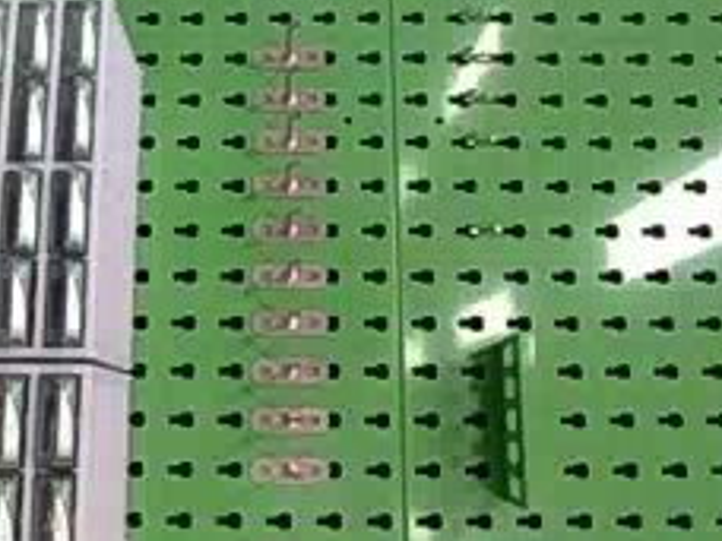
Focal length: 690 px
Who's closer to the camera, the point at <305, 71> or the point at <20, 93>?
The point at <20, 93>.
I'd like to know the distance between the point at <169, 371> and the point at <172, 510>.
Approx. 5.5 inches.
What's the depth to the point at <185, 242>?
Approx. 28.2 inches.
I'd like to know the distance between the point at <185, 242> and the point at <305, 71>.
Approx. 9.3 inches.
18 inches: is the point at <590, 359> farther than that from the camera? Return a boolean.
True
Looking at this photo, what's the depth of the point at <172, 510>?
Approx. 25.7 inches.
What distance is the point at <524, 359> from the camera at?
Approx. 25.7 inches.
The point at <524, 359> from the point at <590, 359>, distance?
Approx. 4.8 inches.
